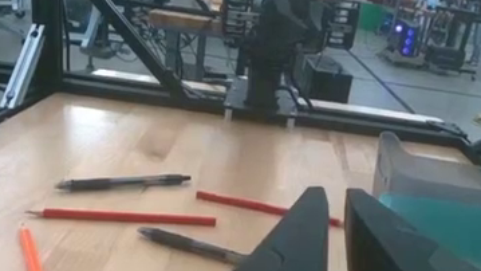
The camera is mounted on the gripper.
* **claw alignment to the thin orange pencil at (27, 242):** 0.231 metres left, 0.151 metres down
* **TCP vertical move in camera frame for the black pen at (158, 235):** Down
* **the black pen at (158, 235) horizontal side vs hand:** Left
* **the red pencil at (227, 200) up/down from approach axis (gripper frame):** 0.173 metres down
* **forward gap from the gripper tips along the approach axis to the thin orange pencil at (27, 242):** 0.217 metres
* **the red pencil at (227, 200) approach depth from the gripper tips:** 0.335 metres
